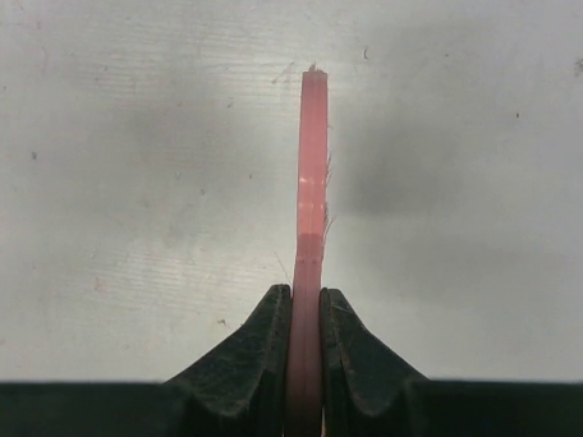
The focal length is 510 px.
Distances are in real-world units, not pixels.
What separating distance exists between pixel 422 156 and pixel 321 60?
0.10 metres

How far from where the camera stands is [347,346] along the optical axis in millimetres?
93

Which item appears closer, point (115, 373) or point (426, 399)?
point (426, 399)

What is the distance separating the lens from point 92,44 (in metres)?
0.37

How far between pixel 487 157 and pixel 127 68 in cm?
26.3

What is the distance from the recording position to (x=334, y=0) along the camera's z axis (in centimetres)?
34.2

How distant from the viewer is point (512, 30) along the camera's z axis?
0.33m

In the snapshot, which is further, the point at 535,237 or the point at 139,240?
the point at 139,240

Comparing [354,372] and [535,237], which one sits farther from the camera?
[535,237]

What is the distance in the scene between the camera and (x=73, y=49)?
1.213ft

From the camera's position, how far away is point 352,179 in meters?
0.36

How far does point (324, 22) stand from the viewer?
345mm

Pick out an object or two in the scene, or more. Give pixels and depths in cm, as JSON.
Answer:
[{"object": "pink brush", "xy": [312, 170], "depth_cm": 16.6}]

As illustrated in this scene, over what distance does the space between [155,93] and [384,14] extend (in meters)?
0.17

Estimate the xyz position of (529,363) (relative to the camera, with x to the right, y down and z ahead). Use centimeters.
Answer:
(17.9, 10.9, 36.5)

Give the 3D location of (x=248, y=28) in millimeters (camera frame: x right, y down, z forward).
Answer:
(-29, -131, 352)

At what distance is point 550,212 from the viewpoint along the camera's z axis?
1.133 ft

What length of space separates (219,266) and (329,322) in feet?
0.93
